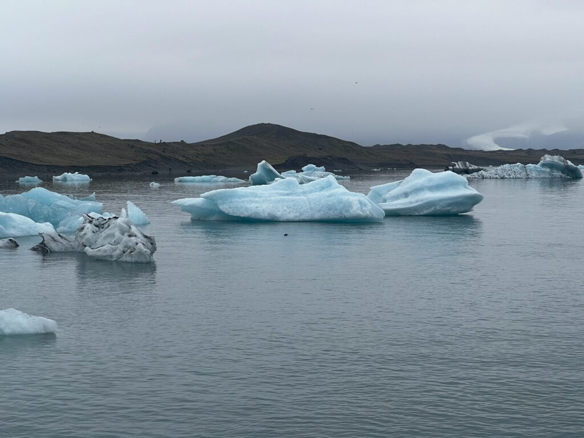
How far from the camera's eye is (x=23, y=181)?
74062 mm

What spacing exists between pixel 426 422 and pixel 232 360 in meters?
3.84

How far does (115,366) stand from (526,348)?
7.01 meters

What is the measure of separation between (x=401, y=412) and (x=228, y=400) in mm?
2435

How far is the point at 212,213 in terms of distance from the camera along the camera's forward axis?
1412 inches

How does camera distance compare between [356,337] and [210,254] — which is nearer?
[356,337]

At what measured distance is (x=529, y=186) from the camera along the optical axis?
71.1 metres

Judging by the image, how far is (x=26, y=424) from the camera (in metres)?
9.77

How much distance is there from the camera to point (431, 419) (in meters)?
9.89

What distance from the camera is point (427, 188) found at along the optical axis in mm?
37312

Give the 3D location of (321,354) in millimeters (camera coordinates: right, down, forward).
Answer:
(500, 2306, 12734)

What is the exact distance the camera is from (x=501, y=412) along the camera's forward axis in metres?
10.1

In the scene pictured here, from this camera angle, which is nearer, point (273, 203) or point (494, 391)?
point (494, 391)

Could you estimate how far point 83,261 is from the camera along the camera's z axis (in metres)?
23.1

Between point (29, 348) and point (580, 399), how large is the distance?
9.06m

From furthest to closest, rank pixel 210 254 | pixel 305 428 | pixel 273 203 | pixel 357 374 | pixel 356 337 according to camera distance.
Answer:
pixel 273 203 > pixel 210 254 > pixel 356 337 > pixel 357 374 > pixel 305 428

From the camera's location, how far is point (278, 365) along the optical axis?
12.1 meters

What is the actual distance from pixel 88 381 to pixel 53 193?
24.8 metres

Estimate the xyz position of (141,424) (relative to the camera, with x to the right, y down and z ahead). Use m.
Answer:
(-1.96, 2.67, 9.75)

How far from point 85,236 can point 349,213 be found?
12649mm

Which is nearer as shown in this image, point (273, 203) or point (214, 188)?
point (273, 203)

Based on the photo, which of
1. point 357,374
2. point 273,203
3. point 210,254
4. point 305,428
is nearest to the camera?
point 305,428

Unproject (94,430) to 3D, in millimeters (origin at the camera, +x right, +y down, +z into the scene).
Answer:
(-2520, 2702, 9562)
